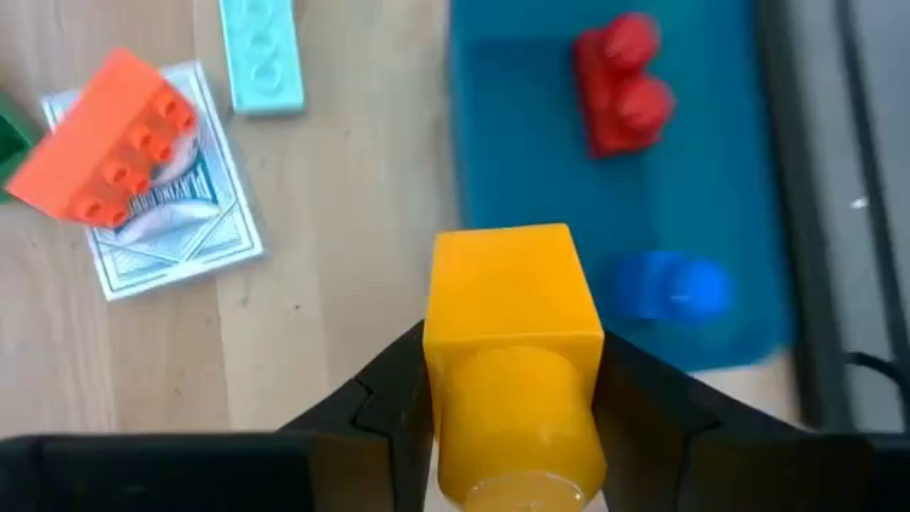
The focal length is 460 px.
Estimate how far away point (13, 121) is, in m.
0.190
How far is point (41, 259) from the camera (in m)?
0.204
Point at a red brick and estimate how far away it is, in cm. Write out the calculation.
Location: (624, 98)
Edge pixels: (578, 94), (654, 77)
Size in the image = sqrt((654 - 578)^2 + (94 - 77)^2) = 78 px
True size ≈ 3.9 cm
Distance = focal length * true size / size in the image = 460 * 3.9 / 78 = 23.0 cm
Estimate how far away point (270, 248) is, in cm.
22.0
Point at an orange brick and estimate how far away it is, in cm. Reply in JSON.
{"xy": [105, 135], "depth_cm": 16.6}
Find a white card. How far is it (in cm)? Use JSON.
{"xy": [169, 233], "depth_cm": 19.6}
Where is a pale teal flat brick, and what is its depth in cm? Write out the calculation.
Location: (263, 57)
Edge pixels: (227, 61), (299, 52)
Size in the image = sqrt((299 - 227)^2 + (61 - 52)^2) = 73 px
True size ≈ 3.3 cm
Distance = focal length * true size / size in the image = 460 * 3.3 / 73 = 20.8 cm
